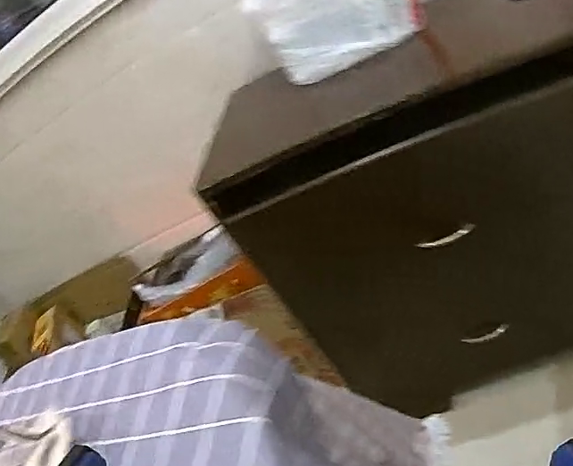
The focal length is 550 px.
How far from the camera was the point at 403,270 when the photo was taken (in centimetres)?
82.9

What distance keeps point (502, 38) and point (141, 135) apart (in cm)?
80.8

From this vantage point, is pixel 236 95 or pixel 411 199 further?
pixel 236 95

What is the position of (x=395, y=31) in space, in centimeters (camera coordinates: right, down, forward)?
(16.7, -32.2, 82.5)

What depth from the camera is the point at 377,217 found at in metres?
0.767

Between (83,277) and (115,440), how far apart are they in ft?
3.889

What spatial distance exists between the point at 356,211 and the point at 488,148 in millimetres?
201

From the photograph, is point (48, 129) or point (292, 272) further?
point (48, 129)

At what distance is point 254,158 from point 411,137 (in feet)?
0.707

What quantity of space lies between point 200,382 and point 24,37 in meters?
1.174

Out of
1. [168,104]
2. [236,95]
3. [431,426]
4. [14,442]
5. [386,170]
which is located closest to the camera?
[14,442]

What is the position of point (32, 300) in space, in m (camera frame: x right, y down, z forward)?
(-0.772, 0.186, 1.539)

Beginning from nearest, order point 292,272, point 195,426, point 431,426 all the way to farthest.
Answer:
point 195,426 < point 431,426 < point 292,272

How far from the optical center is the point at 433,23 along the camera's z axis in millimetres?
837

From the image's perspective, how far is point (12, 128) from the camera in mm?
1203

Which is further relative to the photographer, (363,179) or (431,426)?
(363,179)

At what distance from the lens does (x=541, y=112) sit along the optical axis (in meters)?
0.640

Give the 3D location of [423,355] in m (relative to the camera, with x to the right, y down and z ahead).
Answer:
(0.246, 0.219, 0.953)

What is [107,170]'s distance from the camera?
1.260m

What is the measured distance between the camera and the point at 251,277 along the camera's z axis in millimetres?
1111

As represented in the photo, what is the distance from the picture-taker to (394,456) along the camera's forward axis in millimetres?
496

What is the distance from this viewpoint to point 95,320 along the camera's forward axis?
5.047 ft

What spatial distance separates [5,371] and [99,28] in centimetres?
99.2
